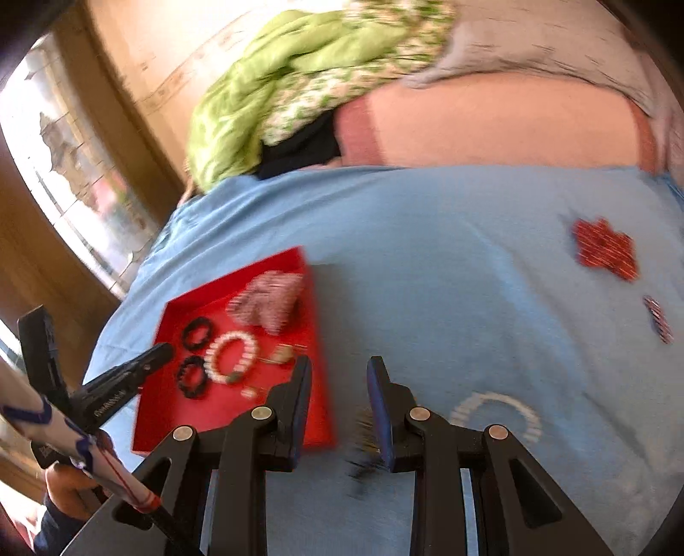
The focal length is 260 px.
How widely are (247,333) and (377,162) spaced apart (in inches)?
17.29

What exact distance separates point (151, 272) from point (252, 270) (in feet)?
1.270

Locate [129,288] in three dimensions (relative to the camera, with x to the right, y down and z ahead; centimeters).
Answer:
(-85.6, -2.5, 82.9)

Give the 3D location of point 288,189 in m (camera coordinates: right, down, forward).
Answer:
(-0.104, -0.223, 0.517)

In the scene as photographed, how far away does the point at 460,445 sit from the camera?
65 mm

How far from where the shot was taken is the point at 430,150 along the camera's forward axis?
445mm

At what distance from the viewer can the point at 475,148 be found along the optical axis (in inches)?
15.86

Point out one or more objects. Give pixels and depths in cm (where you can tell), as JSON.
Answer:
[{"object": "tray", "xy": [158, 424], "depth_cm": 24.4}, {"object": "red beaded ornament", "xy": [605, 250]}, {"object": "white bead bracelet", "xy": [496, 411]}]

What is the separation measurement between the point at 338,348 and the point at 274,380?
0.072 m

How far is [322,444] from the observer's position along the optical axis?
0.173 m

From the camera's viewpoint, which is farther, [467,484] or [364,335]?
[364,335]

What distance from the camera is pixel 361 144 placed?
0.503m

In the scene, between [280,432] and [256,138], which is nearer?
[280,432]

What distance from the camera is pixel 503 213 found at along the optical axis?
29.4 cm

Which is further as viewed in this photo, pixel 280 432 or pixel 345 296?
pixel 345 296

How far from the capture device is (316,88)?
17.36 inches

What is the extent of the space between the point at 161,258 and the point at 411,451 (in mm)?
688

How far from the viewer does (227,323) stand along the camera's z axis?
1.061 ft
